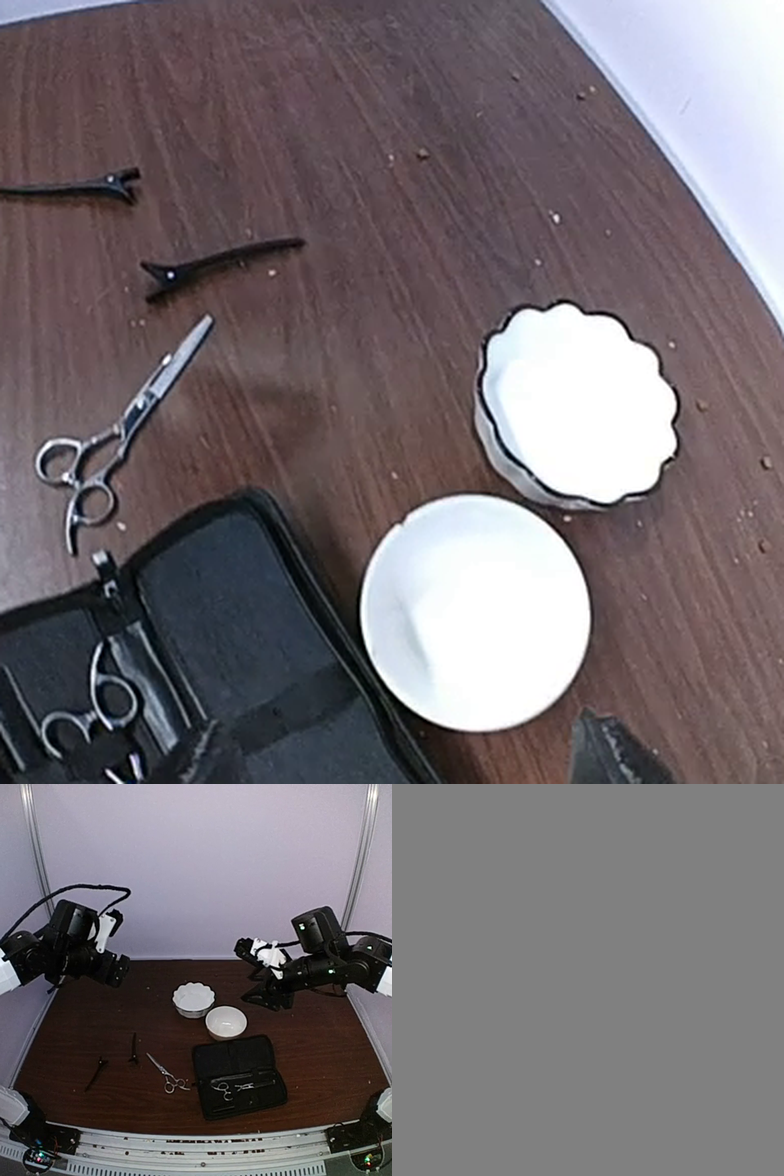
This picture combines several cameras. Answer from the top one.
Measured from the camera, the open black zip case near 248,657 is 12in away.
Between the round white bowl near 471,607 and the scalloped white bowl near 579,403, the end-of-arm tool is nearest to the round white bowl.
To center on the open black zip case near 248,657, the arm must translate left.
